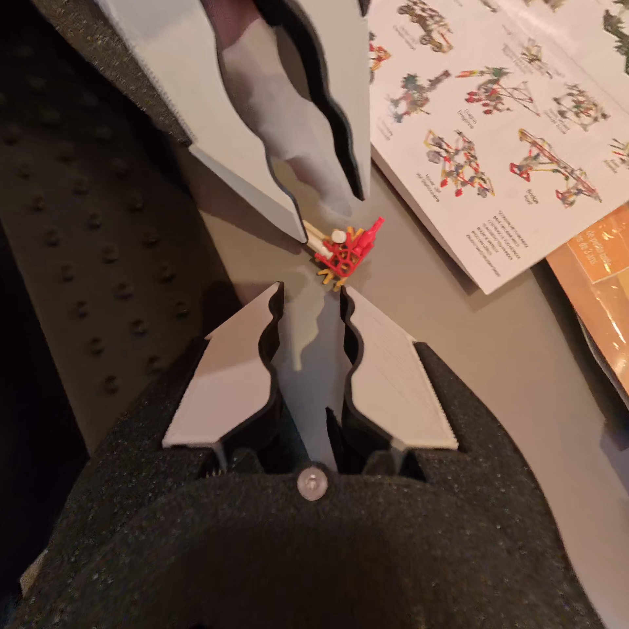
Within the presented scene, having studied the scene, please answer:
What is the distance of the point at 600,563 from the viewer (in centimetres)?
14.8

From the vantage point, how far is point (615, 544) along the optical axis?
0.490 feet

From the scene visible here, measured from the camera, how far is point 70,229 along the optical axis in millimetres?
143

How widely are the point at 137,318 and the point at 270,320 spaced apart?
0.276 feet

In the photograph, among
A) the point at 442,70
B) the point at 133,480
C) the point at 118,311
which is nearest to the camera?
the point at 133,480

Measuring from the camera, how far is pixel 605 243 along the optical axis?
0.152 m

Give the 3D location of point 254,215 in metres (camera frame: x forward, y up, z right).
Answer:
(0.168, 0.063, -0.038)

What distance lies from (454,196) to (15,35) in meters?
0.273

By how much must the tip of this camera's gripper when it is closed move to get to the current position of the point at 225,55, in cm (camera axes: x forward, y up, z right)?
(2.6, 16.0, -6.1)

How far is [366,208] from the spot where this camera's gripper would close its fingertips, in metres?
0.065

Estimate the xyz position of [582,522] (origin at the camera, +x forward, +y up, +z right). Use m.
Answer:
(0.151, -0.118, 0.153)

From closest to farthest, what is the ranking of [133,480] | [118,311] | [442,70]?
1. [133,480]
2. [118,311]
3. [442,70]

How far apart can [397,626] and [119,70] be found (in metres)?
0.141

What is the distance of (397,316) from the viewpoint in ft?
0.532

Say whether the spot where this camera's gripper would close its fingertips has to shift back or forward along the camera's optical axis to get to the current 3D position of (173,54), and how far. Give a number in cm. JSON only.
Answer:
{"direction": "back", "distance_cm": 7.2}

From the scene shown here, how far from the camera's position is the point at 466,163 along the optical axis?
0.157m

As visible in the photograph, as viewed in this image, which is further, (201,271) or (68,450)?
(68,450)

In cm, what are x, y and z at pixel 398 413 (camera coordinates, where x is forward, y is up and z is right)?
(6.9, -2.6, 2.2)

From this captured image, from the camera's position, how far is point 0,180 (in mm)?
145

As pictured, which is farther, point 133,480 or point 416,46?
point 416,46

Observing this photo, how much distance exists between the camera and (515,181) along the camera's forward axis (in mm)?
155

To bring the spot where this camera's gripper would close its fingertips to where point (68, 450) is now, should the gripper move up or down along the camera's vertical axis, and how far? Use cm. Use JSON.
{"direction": "down", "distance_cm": 11.8}

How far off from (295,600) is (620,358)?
7.94 inches

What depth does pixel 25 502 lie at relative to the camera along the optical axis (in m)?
0.177

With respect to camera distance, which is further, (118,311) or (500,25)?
(500,25)

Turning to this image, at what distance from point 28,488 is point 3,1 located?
0.992 feet

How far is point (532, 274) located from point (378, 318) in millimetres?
130
